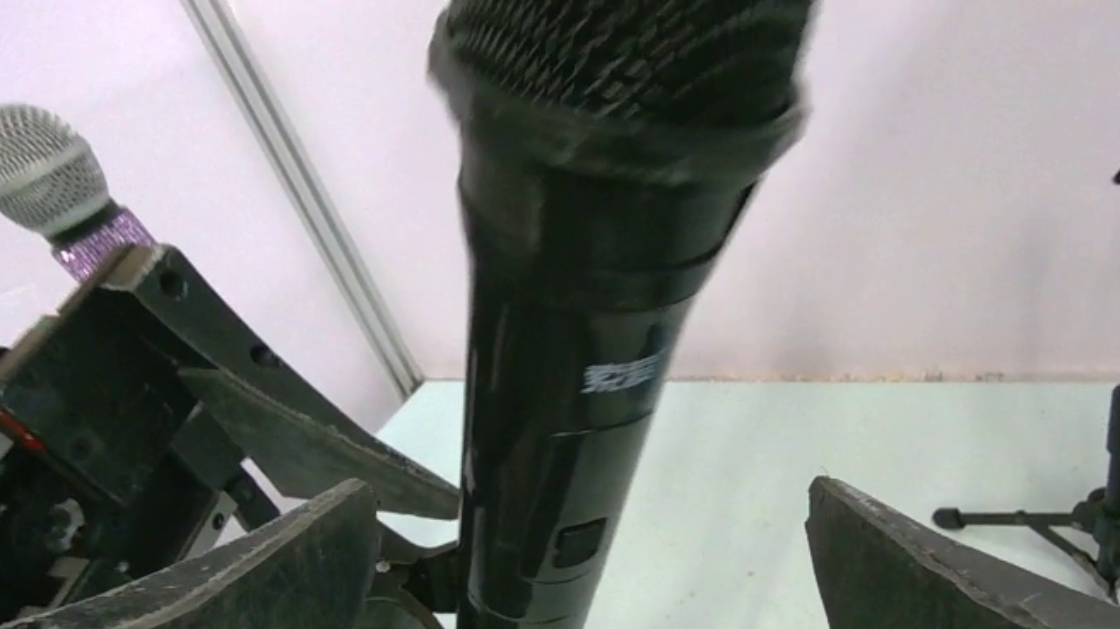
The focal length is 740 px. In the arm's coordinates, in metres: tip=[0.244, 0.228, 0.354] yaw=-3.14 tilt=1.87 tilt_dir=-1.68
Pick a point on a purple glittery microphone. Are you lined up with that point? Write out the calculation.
Purple glittery microphone: pixel (31, 166)
Going straight down, the gripper lands: below the image
Error right in the image ~ -0.228 m
Error up in the image ~ 0.210 m
Image right, in the arm's axes = (cos(yaw), sin(yaw)) = (cos(-3.14), sin(-3.14)) = (-1.000, -0.002)
Image up, in the arm's axes = (-sin(yaw), cos(yaw)) = (0.002, -1.000)
Move = error right * image right + error up * image up = -0.228 * (-1.000, -0.002) + 0.210 * (0.002, -1.000) = (0.228, -0.210) m
Target = tip + move = (0.244, 0.228) + (0.228, -0.210) = (0.472, 0.018) m
Distance to move = sqrt(0.228**2 + (-0.210)**2) = 0.310 m
Lined up (within 0.02 m)? 0.310 >= 0.02, so no
